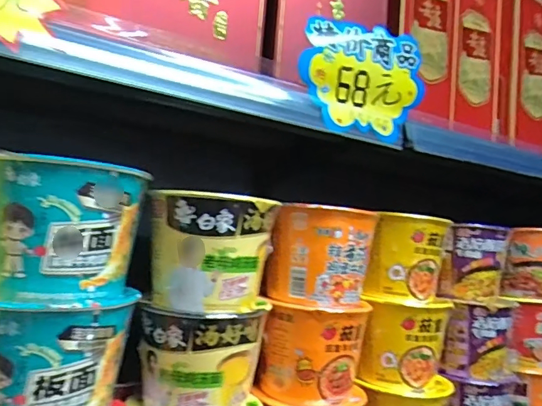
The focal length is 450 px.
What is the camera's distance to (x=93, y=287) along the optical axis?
0.365 metres

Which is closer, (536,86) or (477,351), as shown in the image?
(477,351)

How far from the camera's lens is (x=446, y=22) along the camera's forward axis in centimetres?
68.3

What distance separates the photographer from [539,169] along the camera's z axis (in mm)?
673

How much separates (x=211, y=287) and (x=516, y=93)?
0.657 meters

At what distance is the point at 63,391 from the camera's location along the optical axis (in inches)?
13.51

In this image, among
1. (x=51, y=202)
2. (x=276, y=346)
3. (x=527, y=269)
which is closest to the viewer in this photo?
(x=51, y=202)

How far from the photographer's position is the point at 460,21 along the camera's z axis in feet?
2.313

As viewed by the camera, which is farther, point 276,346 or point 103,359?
point 276,346

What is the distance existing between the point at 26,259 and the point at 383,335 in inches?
15.89

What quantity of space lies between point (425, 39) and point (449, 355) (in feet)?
1.460

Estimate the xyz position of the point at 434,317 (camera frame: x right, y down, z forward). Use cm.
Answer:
(20.0, 14.0, 55.8)

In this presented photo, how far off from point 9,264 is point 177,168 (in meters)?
0.444

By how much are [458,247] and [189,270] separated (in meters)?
0.414

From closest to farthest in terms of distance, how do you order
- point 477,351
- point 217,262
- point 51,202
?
1. point 51,202
2. point 217,262
3. point 477,351

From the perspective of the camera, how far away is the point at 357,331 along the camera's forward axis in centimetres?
49.4

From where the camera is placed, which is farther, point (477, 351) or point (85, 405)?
point (477, 351)

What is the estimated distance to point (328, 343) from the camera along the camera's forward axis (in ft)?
1.553

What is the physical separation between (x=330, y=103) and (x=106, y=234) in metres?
0.244

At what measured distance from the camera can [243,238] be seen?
41.0 centimetres

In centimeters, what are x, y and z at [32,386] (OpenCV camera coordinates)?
(-17.5, 13.5, 33.3)

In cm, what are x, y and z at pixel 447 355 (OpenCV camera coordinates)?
(25.1, 21.7, 64.5)

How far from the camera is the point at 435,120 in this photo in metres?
0.651
